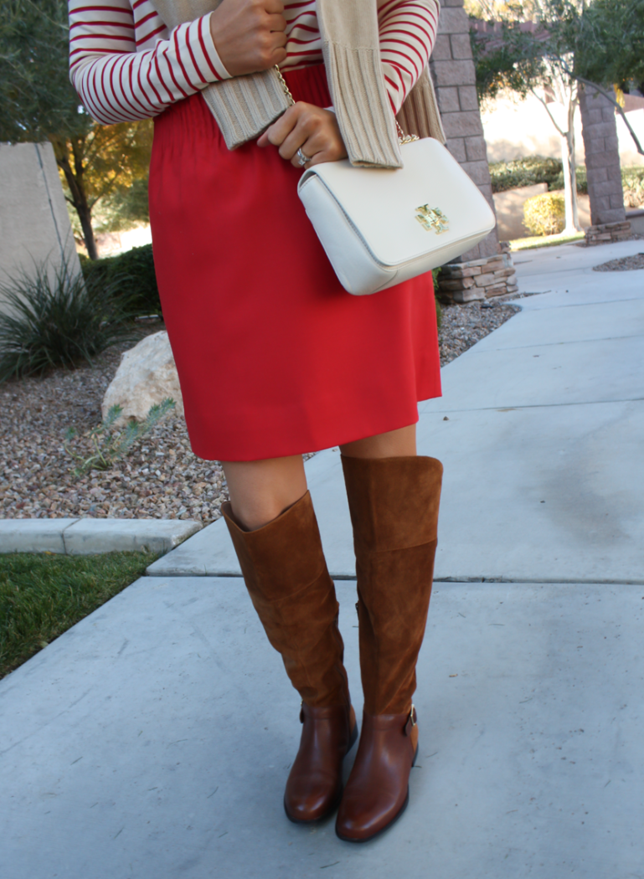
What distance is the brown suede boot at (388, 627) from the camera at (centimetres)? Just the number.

143.8

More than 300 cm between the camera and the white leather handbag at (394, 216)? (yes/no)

no

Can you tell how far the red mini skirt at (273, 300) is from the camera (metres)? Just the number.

1.313

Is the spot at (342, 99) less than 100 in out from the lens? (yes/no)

yes

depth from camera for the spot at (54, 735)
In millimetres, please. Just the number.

1683

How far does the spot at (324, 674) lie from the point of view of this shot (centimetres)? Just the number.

147.1

